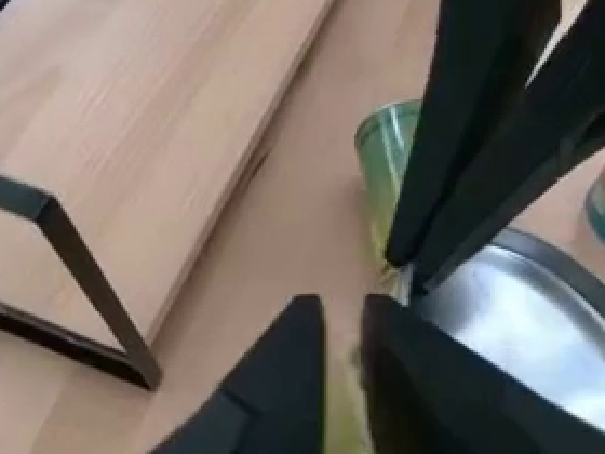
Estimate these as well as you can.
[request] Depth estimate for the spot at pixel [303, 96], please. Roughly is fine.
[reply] From the lens, the spot at pixel [303, 96] is about 18 in away.
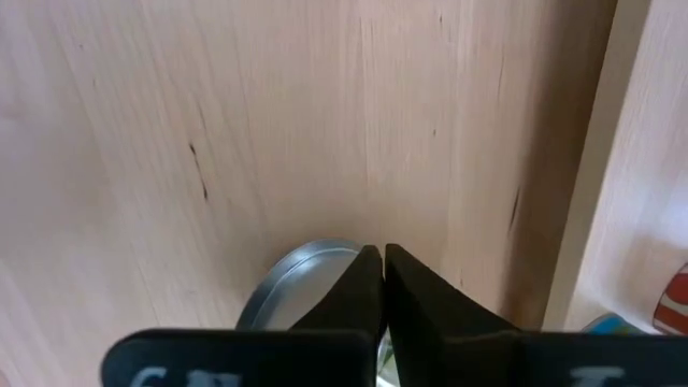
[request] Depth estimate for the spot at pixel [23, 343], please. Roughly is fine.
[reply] From the lens, the spot at pixel [23, 343] is about 5 in away.
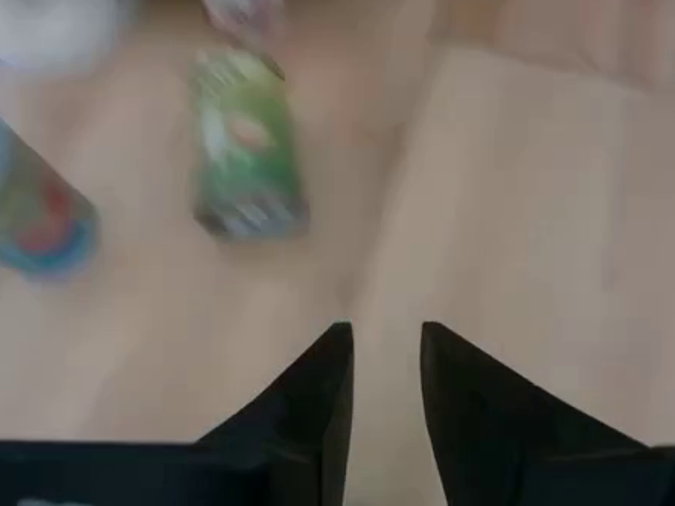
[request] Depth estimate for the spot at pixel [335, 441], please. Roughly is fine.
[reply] From the lens, the spot at pixel [335, 441] is about 3 in away.
